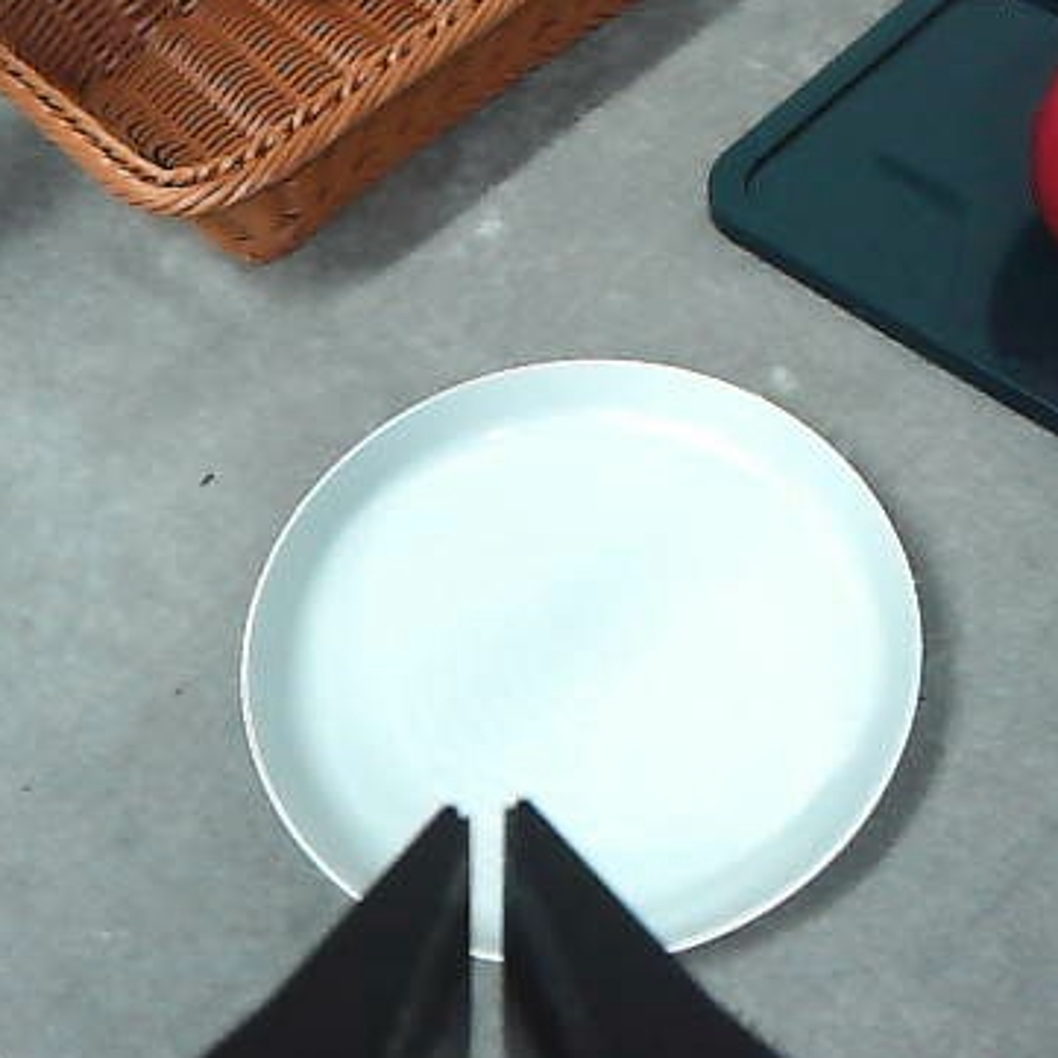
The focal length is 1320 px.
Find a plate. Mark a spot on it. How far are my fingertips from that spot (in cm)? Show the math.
Where the fingertips would meet: at (490, 847), depth ~ 12.3 cm
Plate: at (605, 593), depth ~ 38.2 cm
Ahead = object depth - fingertip depth = 38.2 - 12.3 = 25.9 cm
Right of the fingertips ~ 3.5 cm
Down from the fingertips ~ -1.1 cm
Total distance = sqrt(ahead**2 + right**2 + down**2) = sqrt(25.9**2 + 3.5**2 + (-1.1)**2) = 26.2 cm
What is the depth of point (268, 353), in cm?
45.9
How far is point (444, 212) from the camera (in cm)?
48.2
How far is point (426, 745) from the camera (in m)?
0.366
